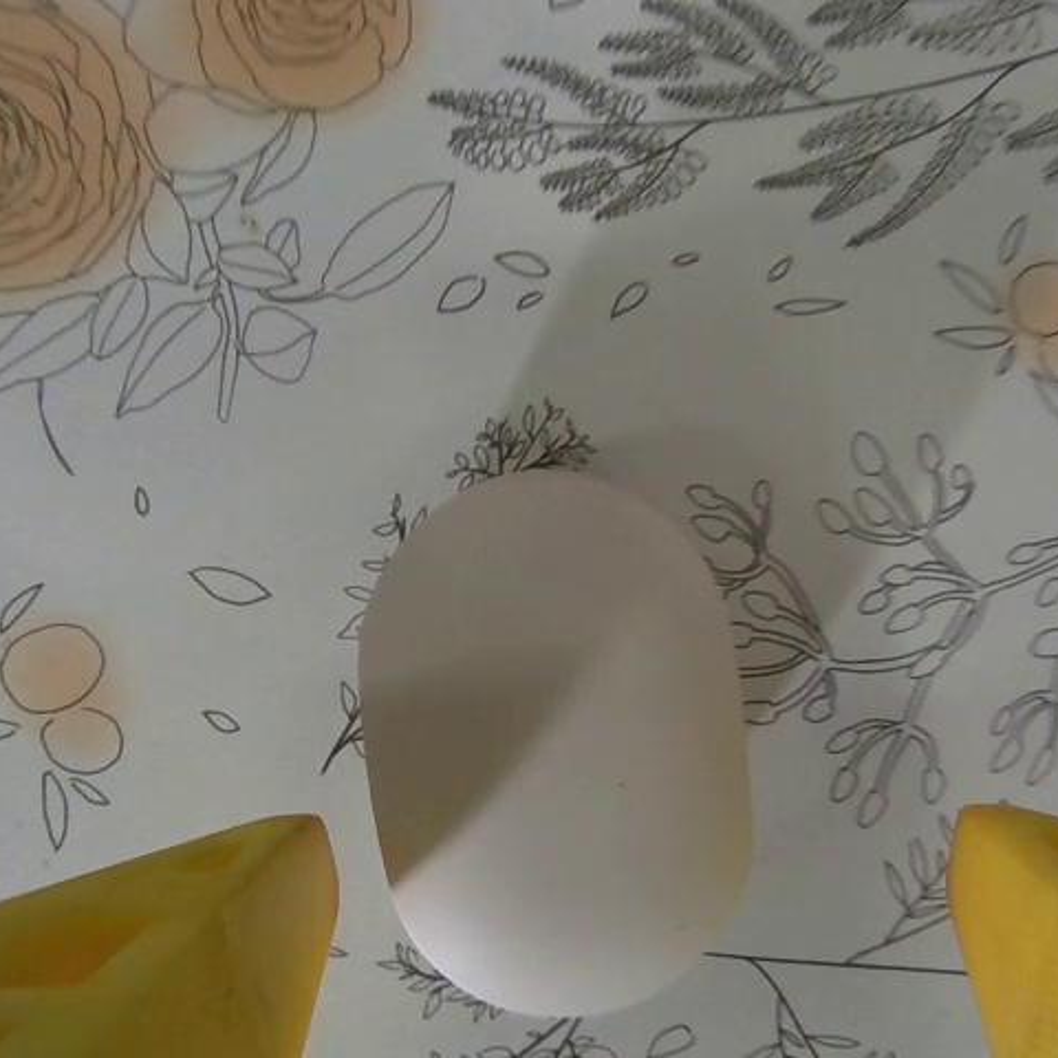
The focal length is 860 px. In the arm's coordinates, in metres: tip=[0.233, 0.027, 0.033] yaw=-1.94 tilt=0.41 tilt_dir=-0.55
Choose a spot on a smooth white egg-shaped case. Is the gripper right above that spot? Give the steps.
Smooth white egg-shaped case: pixel (556, 739)
Going straight down, the gripper lands at: (645, 856)
Gap right in the picture ≈ -0.010 m
Gap up in the picture ≈ 0.014 m
Picture right, in the arm's axes = (cos(yaw), sin(yaw)) = (cos(-1.94), sin(-1.94)) = (-0.361, -0.933)
Picture up, in the arm's axes = (-sin(yaw), cos(yaw)) = (0.933, -0.361)
Move = gap right × picture right + gap up × picture up = -0.010 × (-0.361, -0.933) + 0.014 × (0.933, -0.361) = (0.017, 0.004) m
New position = tip + move = (0.233, 0.027) + (0.017, 0.004) = (0.250, 0.031) m
Distance to move = √(0.017² + 0.004²) = 0.017 m
Lined up (within 0.02 m)? 0.017 < 0.02, so yes
